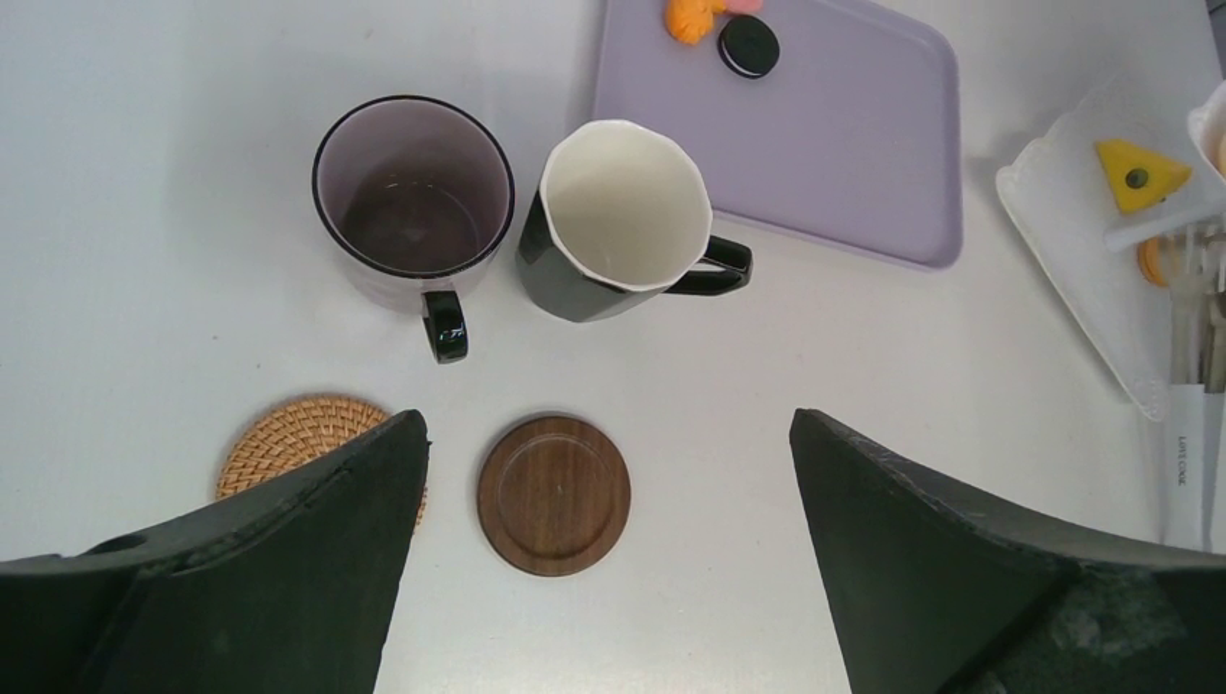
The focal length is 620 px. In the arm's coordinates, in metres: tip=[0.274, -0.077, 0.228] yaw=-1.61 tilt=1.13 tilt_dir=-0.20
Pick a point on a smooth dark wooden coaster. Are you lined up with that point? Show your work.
Smooth dark wooden coaster: pixel (555, 477)
Spot straight below the gripper: (493, 462)
Gap right in the picture ≈ 0.036 m
Gap up in the picture ≈ -0.009 m
Picture right, in the arm's axes = (cos(yaw), sin(yaw)) = (cos(-1.61), sin(-1.61)) = (-0.039, -0.999)
Picture up, in the arm's axes = (-sin(yaw), cos(yaw)) = (0.999, -0.039)
Move = gap right × picture right + gap up × picture up = 0.036 × (-0.039, -0.999) + (-0.009) × (0.999, -0.039) = (-0.010, -0.036) m
Goal = tip + move = (0.274, -0.077) + (-0.010, -0.036) = (0.264, -0.113) m
Distance to move = √((-0.010)² + (-0.036)²) = 0.037 m
Lined up (within 0.02 m)? 0.037 ≥ 0.02, so no
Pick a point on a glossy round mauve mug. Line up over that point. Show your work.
Glossy round mauve mug: pixel (411, 180)
Spot straight below the gripper: (493, 462)
Gap right in the picture ≈ -0.054 m
Gap up in the picture ≈ 0.158 m
Picture right, in the arm's axes = (cos(yaw), sin(yaw)) = (cos(-1.61), sin(-1.61)) = (-0.039, -0.999)
Picture up, in the arm's axes = (-sin(yaw), cos(yaw)) = (0.999, -0.039)
Move = gap right × picture right + gap up × picture up = -0.054 × (-0.039, -0.999) + 0.158 × (0.999, -0.039) = (0.160, 0.048) m
Goal = tip + move = (0.274, -0.077) + (0.160, 0.048) = (0.434, -0.029) m
Distance to move = √(0.160² + 0.048²) = 0.167 m
Lined up before moving (within 0.02 m)? 0.167 ≥ 0.02, so no
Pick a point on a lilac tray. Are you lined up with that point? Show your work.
Lilac tray: pixel (819, 143)
Spot straight below the gripper: (493, 462)
Gap right in the picture ≈ 0.235 m
Gap up in the picture ≈ 0.238 m
Picture right, in the arm's axes = (cos(yaw), sin(yaw)) = (cos(-1.61), sin(-1.61)) = (-0.039, -0.999)
Picture up, in the arm's axes = (-sin(yaw), cos(yaw)) = (0.999, -0.039)
Move = gap right × picture right + gap up × picture up = 0.235 × (-0.039, -0.999) + 0.238 × (0.999, -0.039) = (0.229, -0.244) m
Goal = tip + move = (0.274, -0.077) + (0.229, -0.244) = (0.503, -0.321) m
Distance to move = √(0.229² + (-0.244)²) = 0.335 m
Lined up (within 0.02 m)? 0.335 ≥ 0.02, so no
